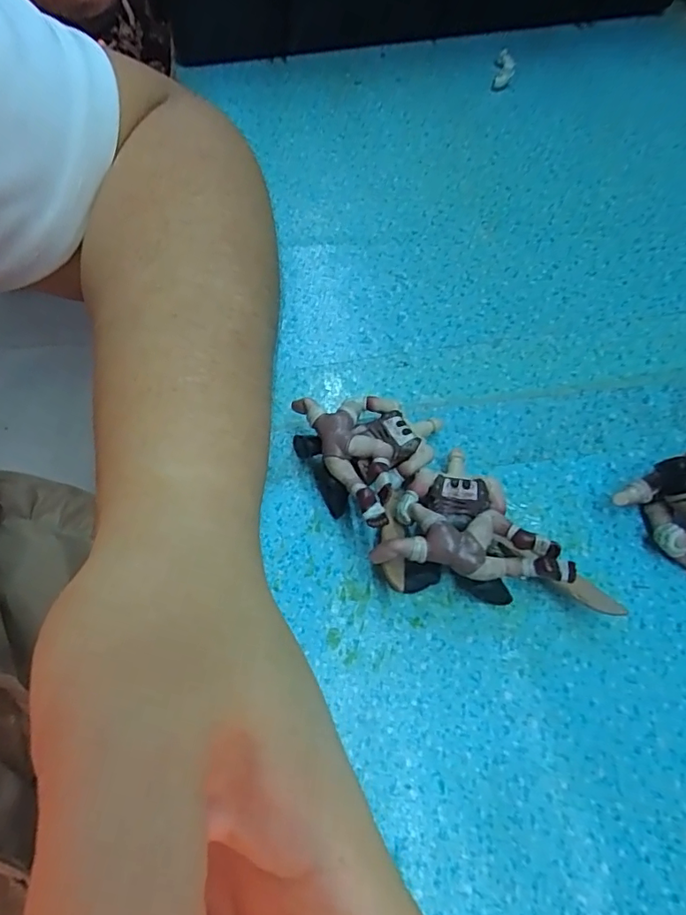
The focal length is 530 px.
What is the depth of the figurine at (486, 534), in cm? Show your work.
Opposite edges: (453, 449), (623, 615)
Real span ≈ 8.7 cm
Span in the image = √((623 − 453)² + (615 − 449)²) = 238 px
Depth = focal length × real span / span in the image = 530 × 8.7 / 238 = 19.4 cm
